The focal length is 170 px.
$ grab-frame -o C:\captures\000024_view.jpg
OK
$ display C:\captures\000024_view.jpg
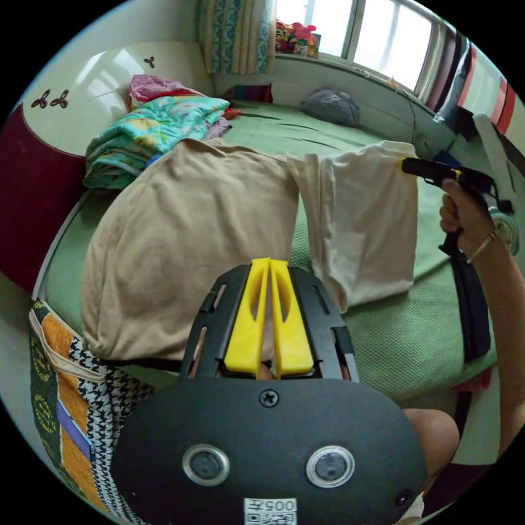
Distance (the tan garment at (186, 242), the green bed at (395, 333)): 0.409 m
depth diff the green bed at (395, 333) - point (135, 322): 0.111 m
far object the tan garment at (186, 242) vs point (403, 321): point (403, 321)
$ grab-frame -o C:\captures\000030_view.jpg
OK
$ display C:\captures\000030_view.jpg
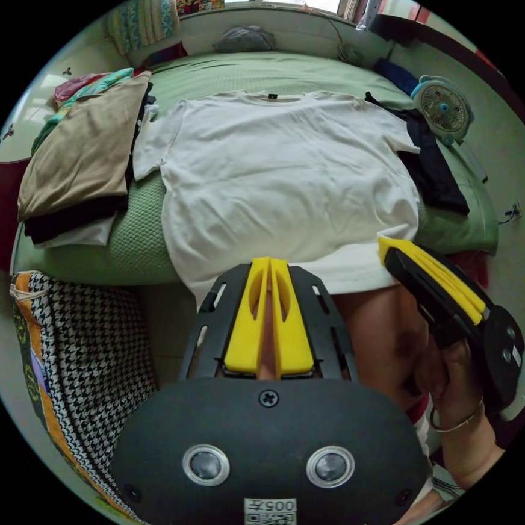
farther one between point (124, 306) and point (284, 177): point (124, 306)
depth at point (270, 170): 0.249 m
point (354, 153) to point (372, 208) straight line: 0.131 m
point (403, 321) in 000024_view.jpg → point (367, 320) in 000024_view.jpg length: 0.101 m
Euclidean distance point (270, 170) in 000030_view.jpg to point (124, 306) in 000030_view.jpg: 0.645 m
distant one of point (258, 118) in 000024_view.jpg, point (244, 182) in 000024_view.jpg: point (258, 118) in 000024_view.jpg
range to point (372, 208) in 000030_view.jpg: 0.236 m
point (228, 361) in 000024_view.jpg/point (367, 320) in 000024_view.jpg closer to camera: point (228, 361) in 000024_view.jpg
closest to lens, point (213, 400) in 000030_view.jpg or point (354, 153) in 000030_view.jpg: point (213, 400) in 000030_view.jpg
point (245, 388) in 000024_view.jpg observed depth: 0.048 m
